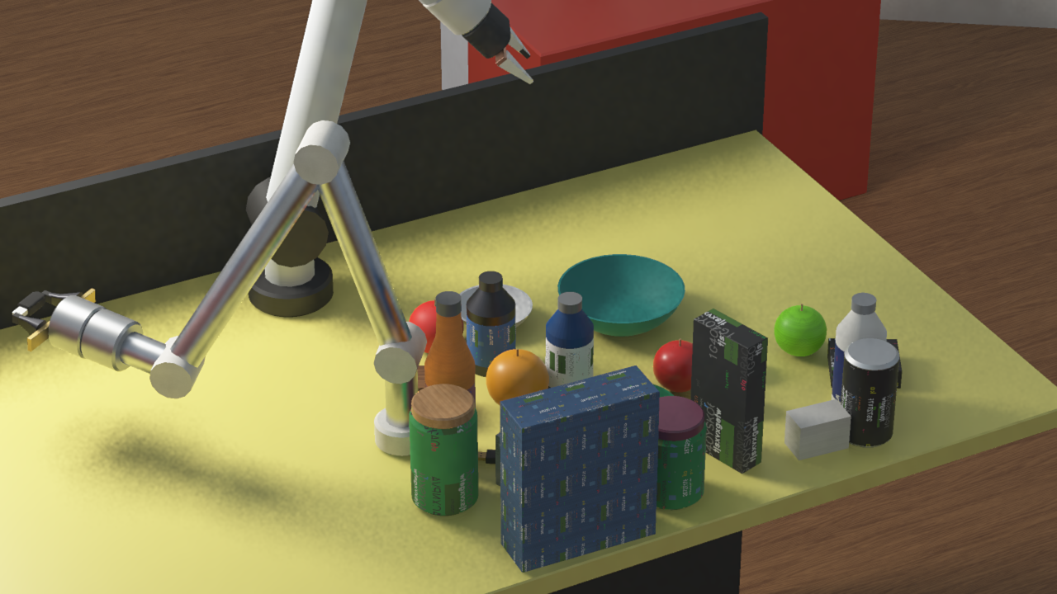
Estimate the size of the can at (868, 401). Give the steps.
Physical size ≈ 13.4 cm
Opposite edges: (865, 447), (873, 338)
Apparent size = √((873 - 865)² + (447 - 338)²) = 109 px
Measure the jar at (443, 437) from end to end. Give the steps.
Physical size ≈ 15.5 cm
Opposite edges: (442, 384), (446, 515)
Apparent size = √((446 - 442)² + (515 - 384)²) = 131 px
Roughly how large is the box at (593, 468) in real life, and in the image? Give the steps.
Physical size ≈ 18.3 cm
Opposite edges: (501, 469), (657, 468)
Apparent size = √((657 - 501)² + (469 - 468)²) = 156 px
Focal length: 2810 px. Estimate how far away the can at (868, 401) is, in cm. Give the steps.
Depth = focal length × physical size / apparent size = 2810 × 13.4 / 109 = 345.4 cm
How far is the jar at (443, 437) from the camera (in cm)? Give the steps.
Depth = focal length × physical size / apparent size = 2810 × 15.5 / 131 = 332.5 cm
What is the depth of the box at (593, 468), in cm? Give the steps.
Depth = focal length × physical size / apparent size = 2810 × 18.3 / 156 = 329.6 cm
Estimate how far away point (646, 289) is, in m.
3.696
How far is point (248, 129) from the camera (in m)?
5.895
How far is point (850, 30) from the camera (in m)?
5.434
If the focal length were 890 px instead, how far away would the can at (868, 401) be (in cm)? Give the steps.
Depth = focal length × physical size / apparent size = 890 × 13.4 / 109 = 109.4 cm
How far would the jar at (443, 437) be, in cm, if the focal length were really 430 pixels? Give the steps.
Depth = focal length × physical size / apparent size = 430 × 15.5 / 131 = 50.9 cm
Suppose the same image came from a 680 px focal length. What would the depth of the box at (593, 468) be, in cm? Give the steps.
Depth = focal length × physical size / apparent size = 680 × 18.3 / 156 = 79.8 cm
